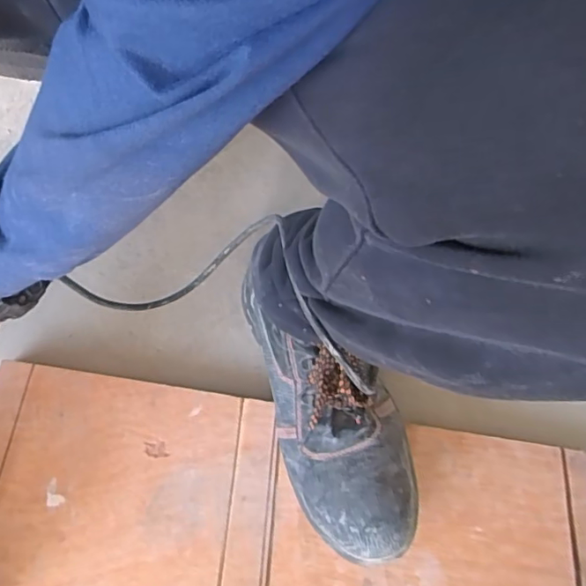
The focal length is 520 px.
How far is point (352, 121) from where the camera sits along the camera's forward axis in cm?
17.2

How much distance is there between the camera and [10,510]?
1.449 ft

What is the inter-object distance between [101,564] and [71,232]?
0.336 metres

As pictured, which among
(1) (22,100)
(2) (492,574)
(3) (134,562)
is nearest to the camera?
(3) (134,562)

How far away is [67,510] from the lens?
1.473 feet

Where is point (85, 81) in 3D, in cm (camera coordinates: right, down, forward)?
(-8.2, -8.4, 19.0)

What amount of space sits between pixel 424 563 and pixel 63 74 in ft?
1.558

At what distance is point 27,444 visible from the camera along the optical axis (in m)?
0.464

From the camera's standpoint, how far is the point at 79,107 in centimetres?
19.4

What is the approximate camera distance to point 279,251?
426 mm

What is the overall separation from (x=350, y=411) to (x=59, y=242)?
29.4cm

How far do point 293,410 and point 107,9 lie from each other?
0.358 metres

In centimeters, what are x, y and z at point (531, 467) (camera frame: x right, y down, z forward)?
(20.7, 15.5, 53.4)

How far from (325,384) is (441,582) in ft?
0.657

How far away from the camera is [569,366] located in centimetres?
18.9

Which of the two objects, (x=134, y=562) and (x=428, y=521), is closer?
(x=134, y=562)

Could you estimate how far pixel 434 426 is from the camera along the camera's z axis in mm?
533

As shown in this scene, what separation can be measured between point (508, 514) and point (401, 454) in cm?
11.7

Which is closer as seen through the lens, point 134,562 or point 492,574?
point 134,562

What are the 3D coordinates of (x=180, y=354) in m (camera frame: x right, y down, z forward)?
(-0.121, 0.062, 0.530)

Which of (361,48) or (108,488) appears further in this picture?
(108,488)

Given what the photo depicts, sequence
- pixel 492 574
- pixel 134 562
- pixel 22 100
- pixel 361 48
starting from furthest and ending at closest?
pixel 22 100 → pixel 492 574 → pixel 134 562 → pixel 361 48

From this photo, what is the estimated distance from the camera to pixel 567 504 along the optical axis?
53.1cm
